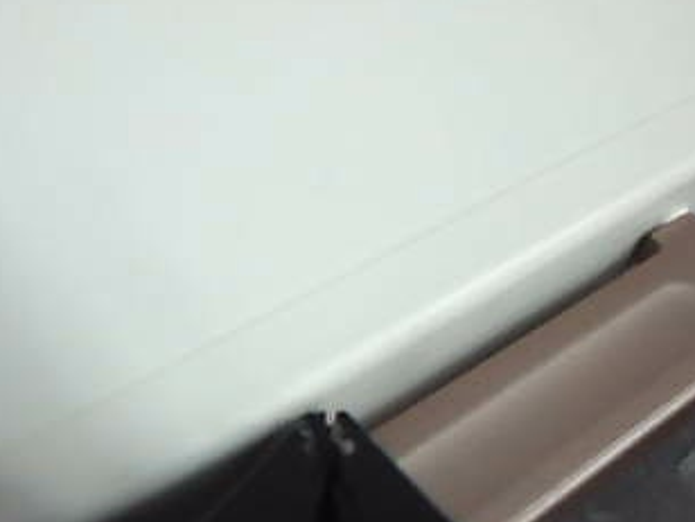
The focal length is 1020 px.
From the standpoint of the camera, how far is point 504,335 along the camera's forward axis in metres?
0.181

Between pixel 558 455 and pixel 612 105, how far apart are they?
0.074 metres

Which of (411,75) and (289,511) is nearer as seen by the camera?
(289,511)

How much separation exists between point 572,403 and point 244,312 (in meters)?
0.054

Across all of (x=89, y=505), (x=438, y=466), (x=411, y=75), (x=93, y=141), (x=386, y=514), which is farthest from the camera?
(x=411, y=75)

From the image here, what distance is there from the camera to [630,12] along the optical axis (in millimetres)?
220

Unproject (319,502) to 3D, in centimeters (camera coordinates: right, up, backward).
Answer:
(-0.3, -2.5, -10.8)

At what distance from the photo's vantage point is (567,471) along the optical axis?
15.5 centimetres

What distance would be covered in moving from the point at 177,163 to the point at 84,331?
0.123ft

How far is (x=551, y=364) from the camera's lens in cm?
16.8

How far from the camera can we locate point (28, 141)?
171 millimetres

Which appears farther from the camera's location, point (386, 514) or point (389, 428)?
point (389, 428)

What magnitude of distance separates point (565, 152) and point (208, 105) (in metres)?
0.065

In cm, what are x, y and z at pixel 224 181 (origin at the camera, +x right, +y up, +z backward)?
(-2.1, 1.3, -17.0)

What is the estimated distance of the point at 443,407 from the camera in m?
0.159

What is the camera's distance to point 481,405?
16.0 cm

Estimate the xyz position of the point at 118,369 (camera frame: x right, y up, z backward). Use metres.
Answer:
(-0.032, -0.015, -0.142)

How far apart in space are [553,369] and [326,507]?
6.8cm

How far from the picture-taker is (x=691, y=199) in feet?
0.648

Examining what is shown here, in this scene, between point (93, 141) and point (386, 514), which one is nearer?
point (386, 514)

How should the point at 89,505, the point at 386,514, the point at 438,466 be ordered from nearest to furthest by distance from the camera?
1. the point at 386,514
2. the point at 89,505
3. the point at 438,466

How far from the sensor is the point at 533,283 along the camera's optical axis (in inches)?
6.79
